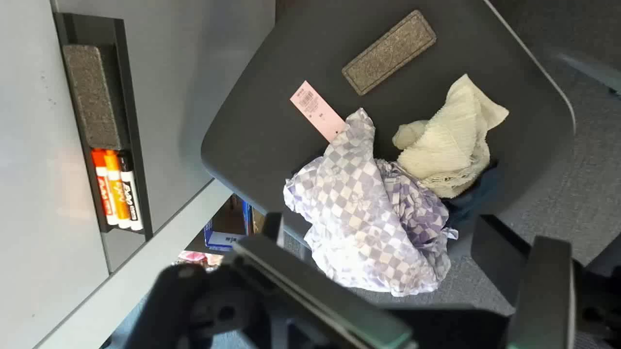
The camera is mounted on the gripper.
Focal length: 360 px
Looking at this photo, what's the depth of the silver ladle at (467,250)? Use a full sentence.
I can't see the silver ladle here.
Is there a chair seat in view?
Yes
